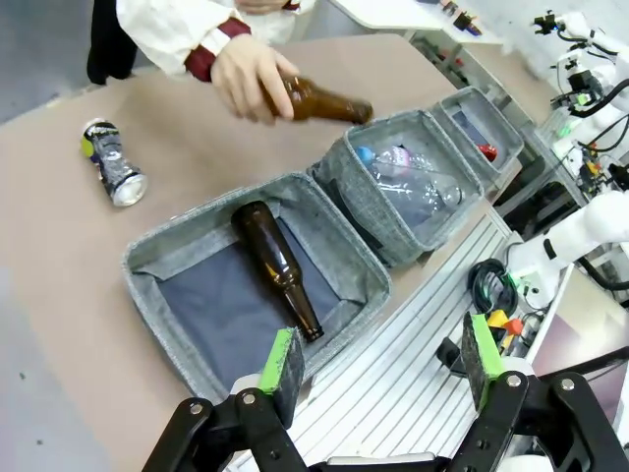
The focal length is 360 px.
Question: If I'm looking through this camera, how far away is the black can at 111,174? I need it in millimeters. Number only.
Answer: 397

Question: What distance separates the spot at 397,96 from the camera? I need it in millimeters. Number only.
Answer: 824

Question: From where the camera stands, is the spot at 23,245 or the spot at 232,184 closer?
Answer: spot at 23,245

Question: farther from camera: the spot at 541,19 than the spot at 262,111? Return a boolean.
Answer: true

Question: What's the distance to the spot at 159,313 from the camera position? I need it in millimeters. Number only.
Answer: 383

Question: how far is the spot at 232,184 from the black can at 111,174 in real life
I need it in millimeters. Number only.
Answer: 184

Question: distance from camera to the spot at 144,236? I need it in millimeters. Number only.
Answer: 349

